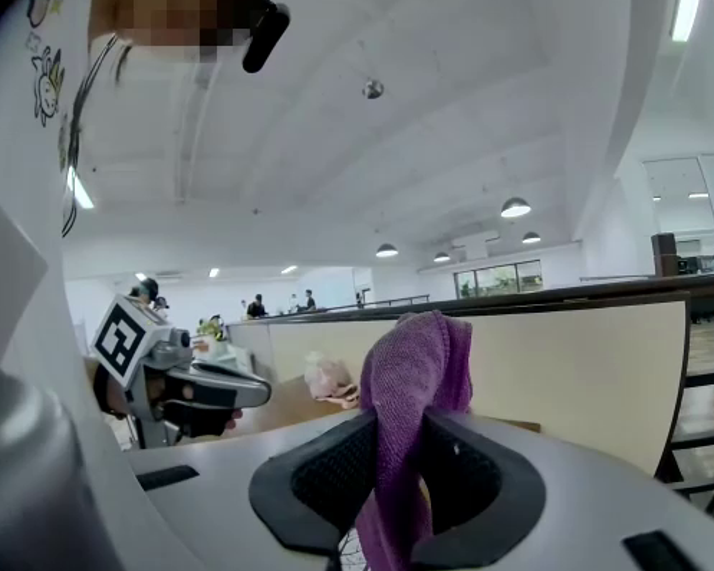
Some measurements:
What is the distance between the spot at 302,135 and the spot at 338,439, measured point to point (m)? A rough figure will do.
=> 3.9
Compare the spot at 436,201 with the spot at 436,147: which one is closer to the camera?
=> spot at 436,147
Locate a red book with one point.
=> No red book visible
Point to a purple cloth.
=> 407,441
